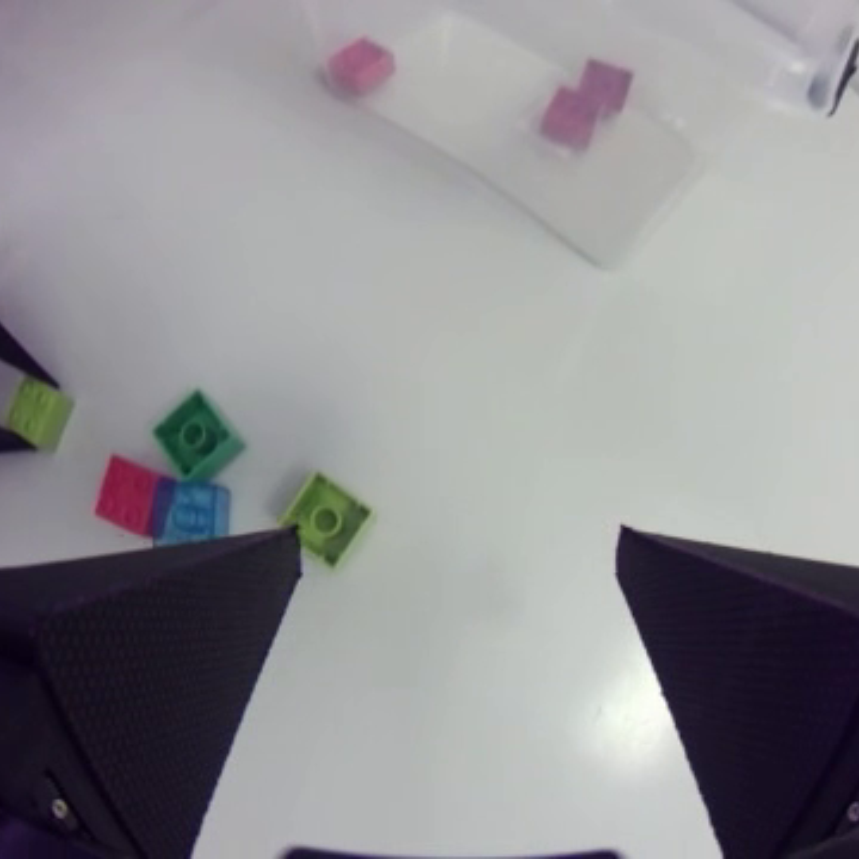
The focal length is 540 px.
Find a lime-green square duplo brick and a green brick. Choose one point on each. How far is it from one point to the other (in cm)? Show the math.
Lime-green square duplo brick: at (39, 406), depth ≈ 22.8 cm
Green brick: at (330, 516), depth ≈ 22.9 cm
Offset across the image ≈ 17.8 cm
Depth offset = 22.9 - 22.8 = 0.1 cm
Total distance = √(offset across the image² + depth offset²) = √(17.8² + 0.1²) = 17.8 cm
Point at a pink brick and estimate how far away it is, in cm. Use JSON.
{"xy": [361, 63], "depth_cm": 28.8}
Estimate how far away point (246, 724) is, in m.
0.210
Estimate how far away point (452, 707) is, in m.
0.222
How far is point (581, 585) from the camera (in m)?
0.242
